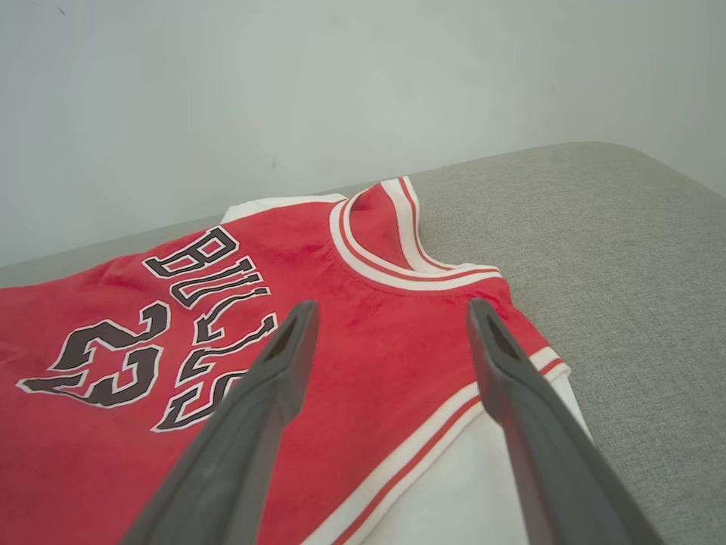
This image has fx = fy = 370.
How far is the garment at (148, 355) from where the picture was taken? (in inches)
9.4
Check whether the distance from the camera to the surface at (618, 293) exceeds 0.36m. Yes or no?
no
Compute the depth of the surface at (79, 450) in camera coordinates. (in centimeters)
17.9
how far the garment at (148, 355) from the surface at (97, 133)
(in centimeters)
44.5
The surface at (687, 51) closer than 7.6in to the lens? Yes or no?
no
